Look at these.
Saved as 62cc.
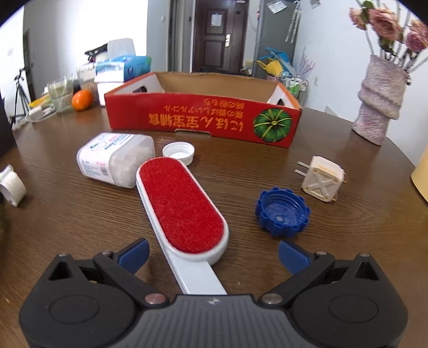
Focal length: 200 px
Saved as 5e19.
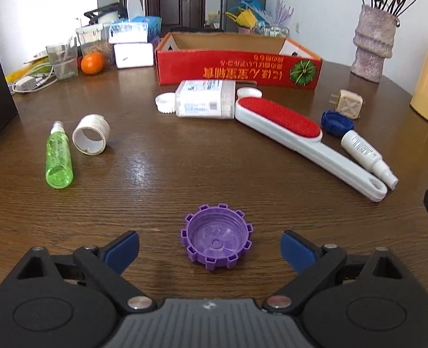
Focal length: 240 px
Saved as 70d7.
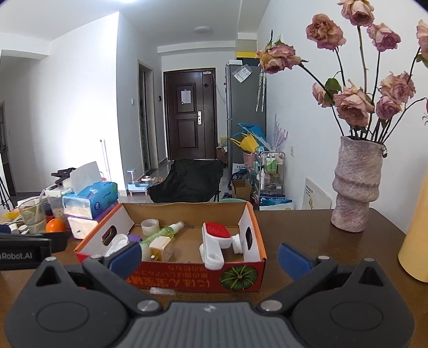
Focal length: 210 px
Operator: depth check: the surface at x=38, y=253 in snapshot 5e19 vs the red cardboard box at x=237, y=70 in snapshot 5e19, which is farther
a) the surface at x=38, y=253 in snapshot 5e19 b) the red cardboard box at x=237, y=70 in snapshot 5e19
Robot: b
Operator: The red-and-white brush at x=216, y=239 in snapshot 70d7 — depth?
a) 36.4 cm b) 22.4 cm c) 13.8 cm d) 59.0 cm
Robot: a
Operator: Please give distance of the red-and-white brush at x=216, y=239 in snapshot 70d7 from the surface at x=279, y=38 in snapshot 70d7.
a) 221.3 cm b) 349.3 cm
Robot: a
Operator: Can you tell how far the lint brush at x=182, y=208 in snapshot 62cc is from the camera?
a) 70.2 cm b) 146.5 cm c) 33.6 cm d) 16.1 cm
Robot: d
